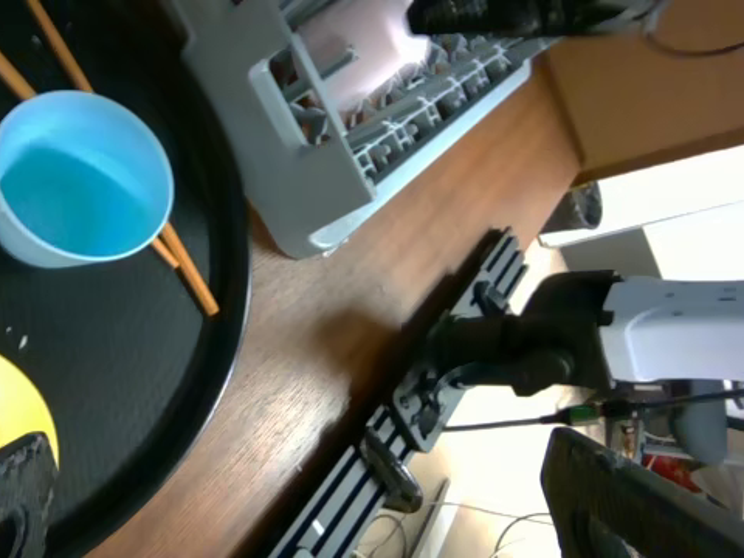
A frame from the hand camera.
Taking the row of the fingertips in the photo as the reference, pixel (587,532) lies below it.
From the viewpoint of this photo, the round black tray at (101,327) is 30 centimetres away.
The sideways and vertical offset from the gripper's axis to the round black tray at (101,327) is 12 centimetres to the left and 8 centimetres down.
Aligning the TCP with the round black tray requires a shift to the left.
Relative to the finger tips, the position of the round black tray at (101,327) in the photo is higher.
